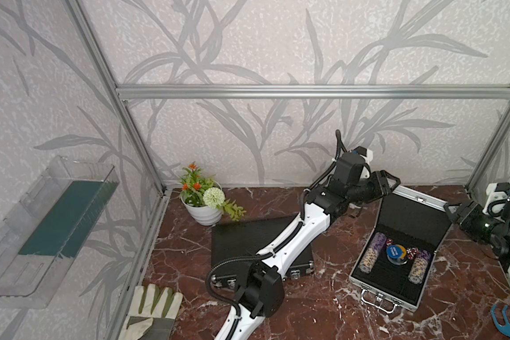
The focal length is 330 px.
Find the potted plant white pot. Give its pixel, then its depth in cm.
(203, 198), 99.5 cm
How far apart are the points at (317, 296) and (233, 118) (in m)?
0.616
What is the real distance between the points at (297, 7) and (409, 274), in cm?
78.2
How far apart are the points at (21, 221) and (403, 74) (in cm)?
100.3
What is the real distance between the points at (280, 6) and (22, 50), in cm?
56.7
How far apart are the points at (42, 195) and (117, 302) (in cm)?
41.3
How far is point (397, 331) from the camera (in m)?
0.890
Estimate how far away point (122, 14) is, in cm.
81.7
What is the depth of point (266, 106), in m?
1.022
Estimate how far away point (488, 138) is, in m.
1.111
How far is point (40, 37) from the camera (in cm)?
71.3
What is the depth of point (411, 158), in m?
1.189
